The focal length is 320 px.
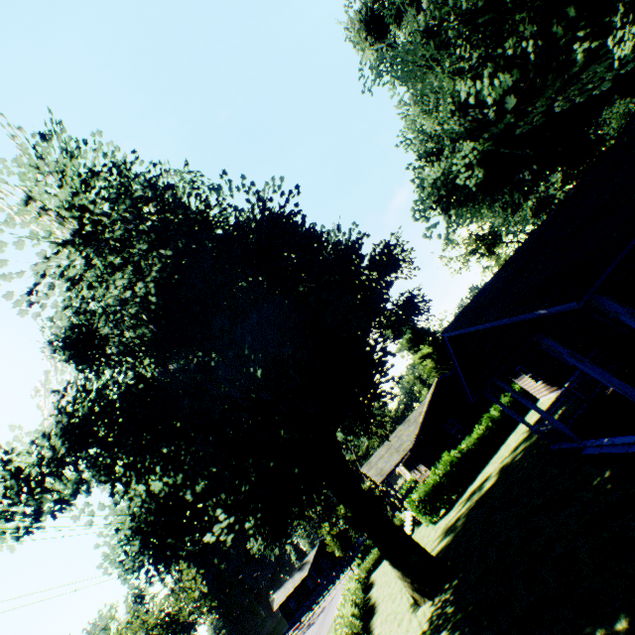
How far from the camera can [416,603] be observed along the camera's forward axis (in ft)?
44.7

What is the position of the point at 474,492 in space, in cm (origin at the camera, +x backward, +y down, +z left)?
(-1981, 1093, -981)

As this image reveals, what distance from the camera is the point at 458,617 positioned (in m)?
9.94

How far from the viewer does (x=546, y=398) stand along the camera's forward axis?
2186 centimetres

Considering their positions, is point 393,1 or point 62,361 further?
point 393,1

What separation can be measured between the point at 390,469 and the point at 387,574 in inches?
282

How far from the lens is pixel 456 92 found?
20328mm

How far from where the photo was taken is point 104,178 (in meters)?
12.6

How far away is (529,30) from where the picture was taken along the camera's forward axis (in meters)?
16.8

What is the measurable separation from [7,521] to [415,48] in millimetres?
21061

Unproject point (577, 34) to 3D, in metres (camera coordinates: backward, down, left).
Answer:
(-14.75, -13.16, -12.10)

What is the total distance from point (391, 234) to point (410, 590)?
19587 millimetres

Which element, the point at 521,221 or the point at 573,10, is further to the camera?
the point at 521,221

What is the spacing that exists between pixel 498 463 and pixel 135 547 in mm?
20195

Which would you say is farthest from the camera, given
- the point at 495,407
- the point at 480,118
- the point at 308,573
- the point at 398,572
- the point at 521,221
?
the point at 308,573

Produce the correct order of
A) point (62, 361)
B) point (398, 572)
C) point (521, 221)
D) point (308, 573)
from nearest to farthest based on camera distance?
point (62, 361)
point (398, 572)
point (521, 221)
point (308, 573)

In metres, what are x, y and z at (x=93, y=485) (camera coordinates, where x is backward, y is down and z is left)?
(-11.77, 6.23, 8.29)

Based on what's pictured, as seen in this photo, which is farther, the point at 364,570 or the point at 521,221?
the point at 364,570

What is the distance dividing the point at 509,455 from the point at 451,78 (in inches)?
823

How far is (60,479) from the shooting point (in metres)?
9.52

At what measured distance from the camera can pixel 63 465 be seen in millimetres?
9680

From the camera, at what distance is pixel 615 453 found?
9242 mm

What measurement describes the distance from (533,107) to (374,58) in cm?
1609
